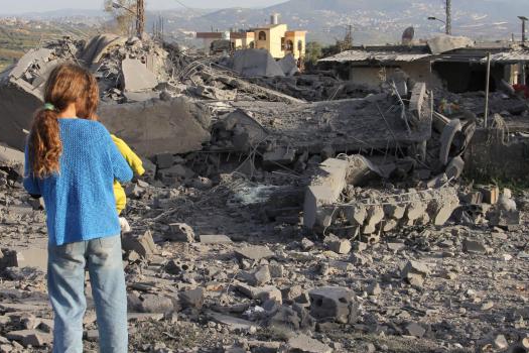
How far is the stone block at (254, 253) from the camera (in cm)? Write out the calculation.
Edge pixels: (235, 252), (274, 253)
Real span ≈ 36.6 cm
Span in the image = √((274 − 235)² + (253 − 252)²) = 39 px
Focal length ≈ 890 px
Distance from the camera = focal length × real span / span in the image = 890 × 36.6 / 39 = 835.2 cm
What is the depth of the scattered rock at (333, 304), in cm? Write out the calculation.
Edge pixels: (310, 304), (358, 304)
Real span ≈ 32.8 cm
Span in the image = 358 − 310 = 48 px
Distance from the camera = focal length × real span / span in the image = 890 × 32.8 / 48 = 608.2 cm
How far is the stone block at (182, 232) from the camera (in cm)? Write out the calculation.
Edge pixels: (165, 231), (195, 233)
Real span ≈ 31.3 cm
Span in the image = √((195 − 165)² + (233 − 231)²) = 30 px
Distance from the camera = focal length × real span / span in the image = 890 × 31.3 / 30 = 928.6 cm
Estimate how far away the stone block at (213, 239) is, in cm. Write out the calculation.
Edge pixels: (198, 239), (230, 238)
Real span ≈ 33.5 cm
Span in the image = √((230 − 198)² + (239 − 238)²) = 32 px
Distance from the camera = focal length × real span / span in the image = 890 × 33.5 / 32 = 931.7 cm
